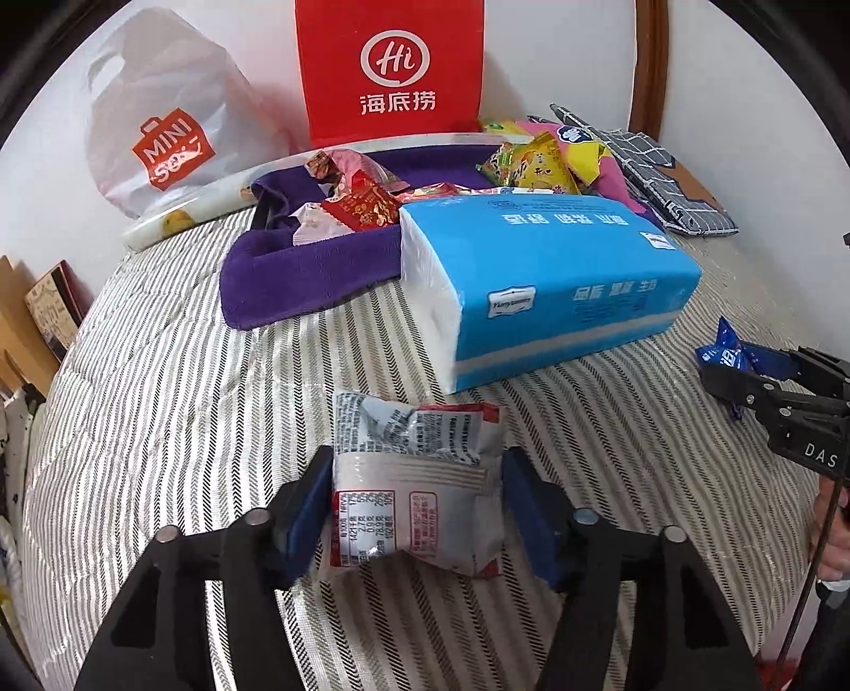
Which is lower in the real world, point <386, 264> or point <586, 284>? point <386, 264>
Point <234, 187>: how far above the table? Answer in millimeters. 35
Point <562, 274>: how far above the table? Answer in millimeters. 56
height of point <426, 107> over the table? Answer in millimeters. 80
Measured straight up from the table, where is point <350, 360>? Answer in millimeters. 0
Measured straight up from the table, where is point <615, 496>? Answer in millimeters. 0
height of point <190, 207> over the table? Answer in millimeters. 32
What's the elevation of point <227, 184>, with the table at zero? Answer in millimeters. 41
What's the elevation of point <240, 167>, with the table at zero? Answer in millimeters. 50
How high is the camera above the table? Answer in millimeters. 120
